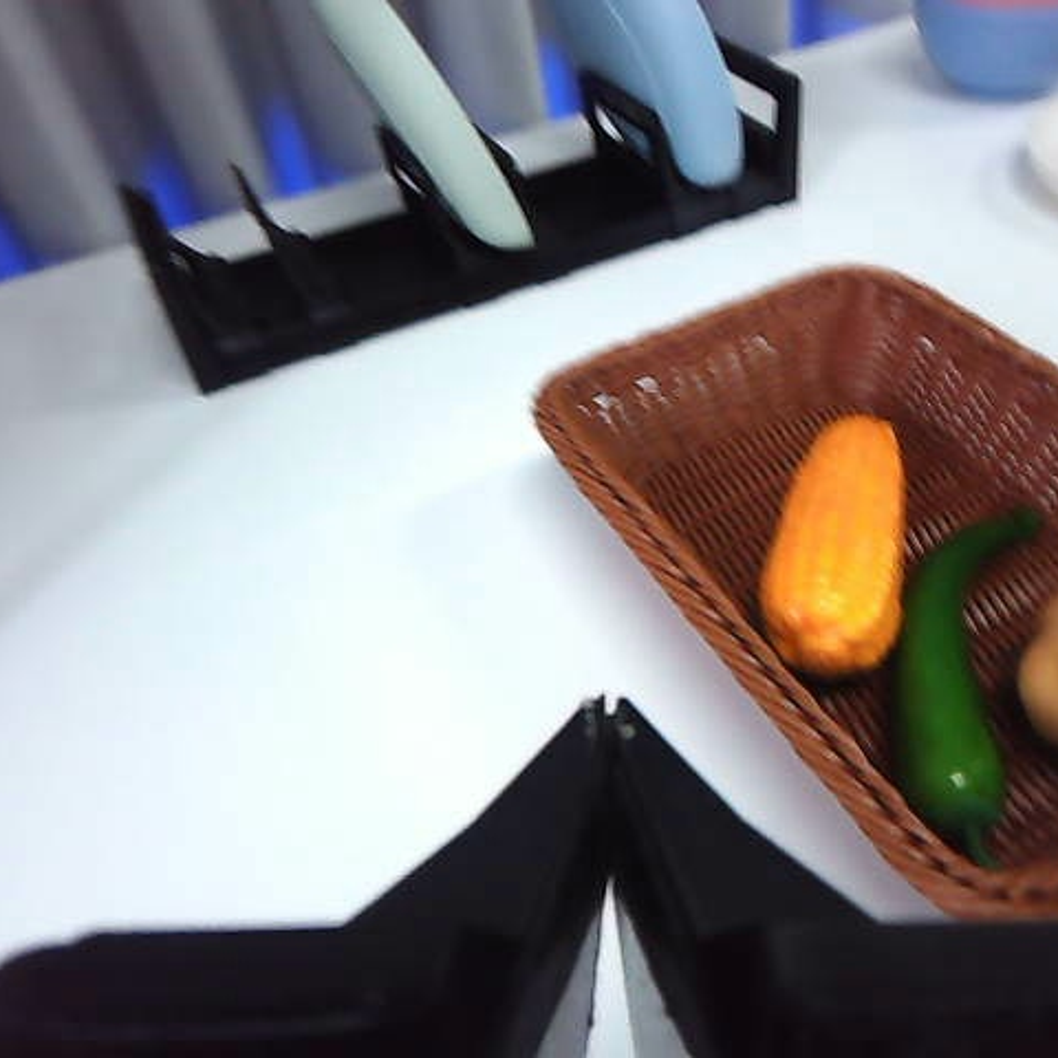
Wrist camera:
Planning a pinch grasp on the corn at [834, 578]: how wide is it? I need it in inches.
I'd say 1.8 inches.
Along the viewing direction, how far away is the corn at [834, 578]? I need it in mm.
337 millimetres from the camera.
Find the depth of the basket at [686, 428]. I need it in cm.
Its depth is about 47.6 centimetres.
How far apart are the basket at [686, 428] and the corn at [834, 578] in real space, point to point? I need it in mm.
I get 158 millimetres.
